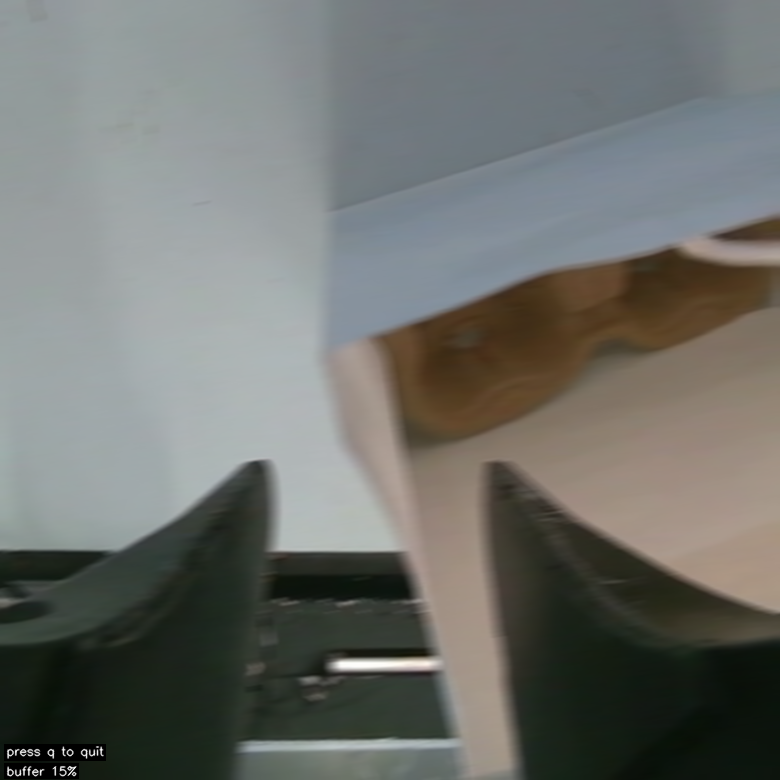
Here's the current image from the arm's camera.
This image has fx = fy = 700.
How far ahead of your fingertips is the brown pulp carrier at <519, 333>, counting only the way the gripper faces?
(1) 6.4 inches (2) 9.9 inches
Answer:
1
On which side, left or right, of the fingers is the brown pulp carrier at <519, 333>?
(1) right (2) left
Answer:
1
